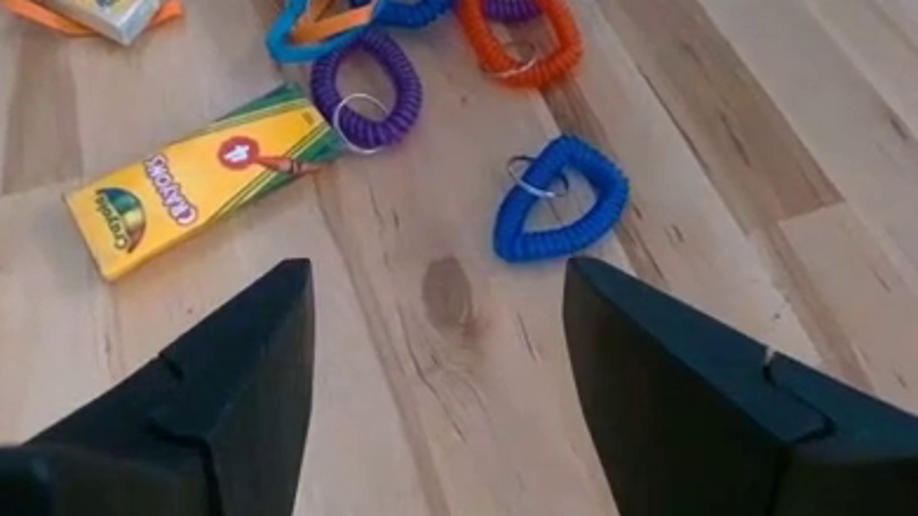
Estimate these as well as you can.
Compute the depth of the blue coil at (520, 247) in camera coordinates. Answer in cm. I'd estimate 26.4 centimetres.
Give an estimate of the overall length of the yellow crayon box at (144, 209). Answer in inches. That's around 3.8 inches.
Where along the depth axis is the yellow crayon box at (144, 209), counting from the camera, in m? 0.268 metres from the camera.
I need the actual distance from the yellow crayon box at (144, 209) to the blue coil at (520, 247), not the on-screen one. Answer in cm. Around 13.3 centimetres, point to point.
